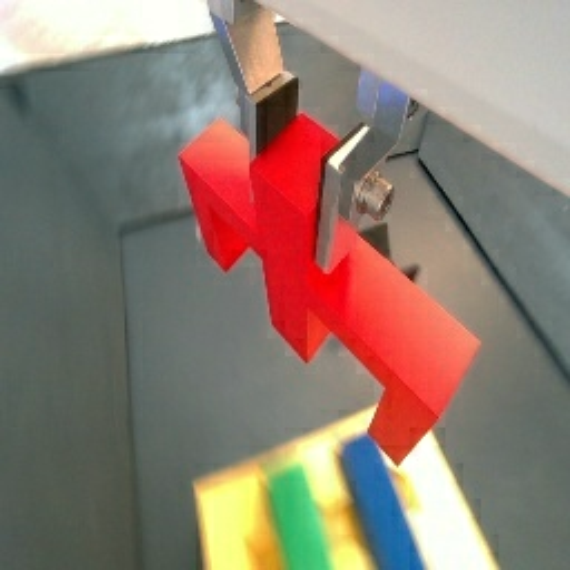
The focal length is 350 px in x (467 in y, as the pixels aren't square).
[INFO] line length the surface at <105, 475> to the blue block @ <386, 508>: 274 millimetres
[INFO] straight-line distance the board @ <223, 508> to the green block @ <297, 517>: 71 millimetres
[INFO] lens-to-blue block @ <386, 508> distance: 295 millimetres
